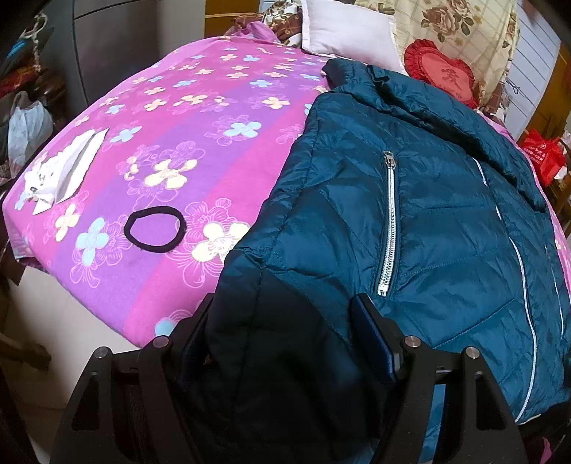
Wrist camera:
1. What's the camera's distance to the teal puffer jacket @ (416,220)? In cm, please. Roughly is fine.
14
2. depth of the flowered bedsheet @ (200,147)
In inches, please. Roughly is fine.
8
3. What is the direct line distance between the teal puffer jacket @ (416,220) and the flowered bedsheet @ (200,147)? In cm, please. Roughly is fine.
20
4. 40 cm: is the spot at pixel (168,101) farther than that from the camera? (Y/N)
N
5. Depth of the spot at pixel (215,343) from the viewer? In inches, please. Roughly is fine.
3
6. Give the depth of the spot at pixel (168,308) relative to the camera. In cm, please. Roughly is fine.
11
